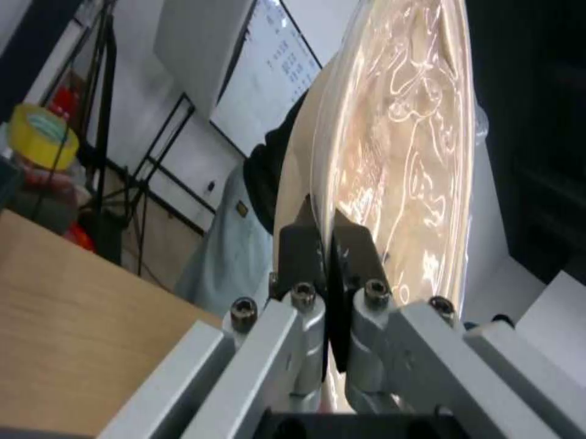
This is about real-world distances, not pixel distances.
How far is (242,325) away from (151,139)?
2640mm

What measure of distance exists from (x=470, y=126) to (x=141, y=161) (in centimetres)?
265.9

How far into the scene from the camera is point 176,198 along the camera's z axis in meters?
2.774

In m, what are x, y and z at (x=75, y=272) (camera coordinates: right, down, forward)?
(-0.356, 0.062, 0.484)

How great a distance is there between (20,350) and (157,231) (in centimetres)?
236.8

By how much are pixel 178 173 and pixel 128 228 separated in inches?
24.96

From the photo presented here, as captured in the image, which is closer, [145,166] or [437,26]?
[437,26]

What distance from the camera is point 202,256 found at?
120.4 cm

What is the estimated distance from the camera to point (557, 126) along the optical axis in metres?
3.749

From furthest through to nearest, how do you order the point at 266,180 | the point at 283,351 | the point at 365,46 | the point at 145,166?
the point at 145,166
the point at 266,180
the point at 365,46
the point at 283,351

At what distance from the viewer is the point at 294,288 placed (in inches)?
3.86

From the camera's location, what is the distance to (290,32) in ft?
7.972

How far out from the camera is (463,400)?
6.5 centimetres

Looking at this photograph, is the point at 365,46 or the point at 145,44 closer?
the point at 365,46

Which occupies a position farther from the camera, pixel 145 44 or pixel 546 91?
pixel 546 91

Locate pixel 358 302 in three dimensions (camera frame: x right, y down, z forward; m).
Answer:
(0.021, 0.020, 0.096)

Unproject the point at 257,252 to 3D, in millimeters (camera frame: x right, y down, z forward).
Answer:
(-131, 85, 1112)

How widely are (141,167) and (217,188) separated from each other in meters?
0.673

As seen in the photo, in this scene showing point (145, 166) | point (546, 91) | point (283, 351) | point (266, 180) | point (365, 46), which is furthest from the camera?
point (546, 91)

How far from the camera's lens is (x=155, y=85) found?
7.451ft

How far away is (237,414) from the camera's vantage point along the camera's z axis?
6.2 cm

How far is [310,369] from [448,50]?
0.160m

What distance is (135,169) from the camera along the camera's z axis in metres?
2.452
